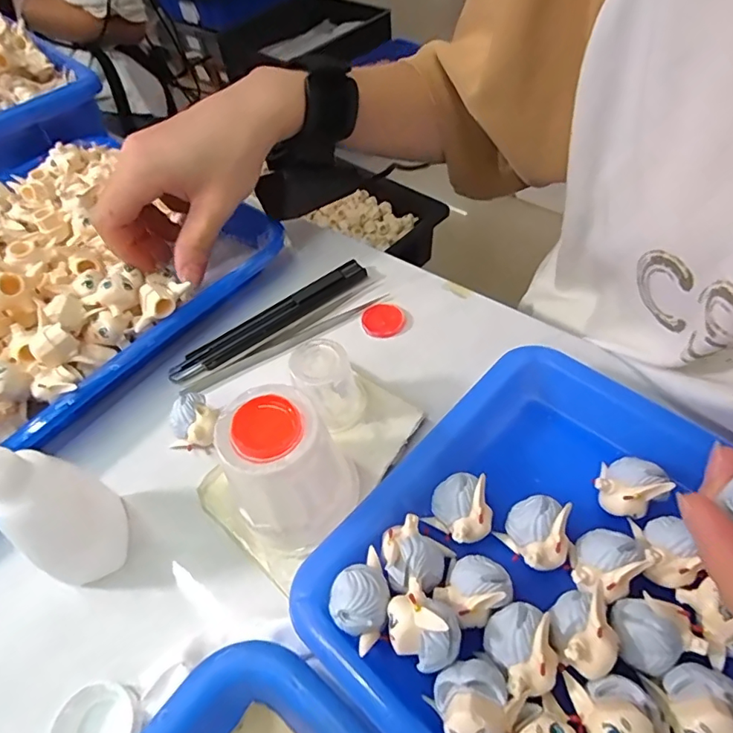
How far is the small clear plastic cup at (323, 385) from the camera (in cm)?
25.0
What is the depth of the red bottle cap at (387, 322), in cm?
31.0
